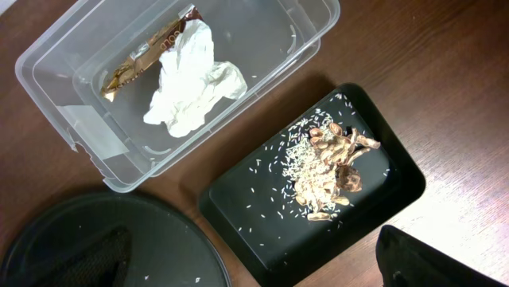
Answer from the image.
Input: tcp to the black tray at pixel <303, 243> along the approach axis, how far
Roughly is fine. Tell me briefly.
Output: 0.22 m forward.
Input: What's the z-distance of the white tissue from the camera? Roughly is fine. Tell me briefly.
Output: It's about 0.33 m away.
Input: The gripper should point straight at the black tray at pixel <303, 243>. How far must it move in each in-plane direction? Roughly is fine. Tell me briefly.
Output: Roughly 0.08 m right and 0.23 m down.
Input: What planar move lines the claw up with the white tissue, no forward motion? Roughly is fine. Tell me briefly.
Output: Shift 0.07 m left and 0.01 m up.
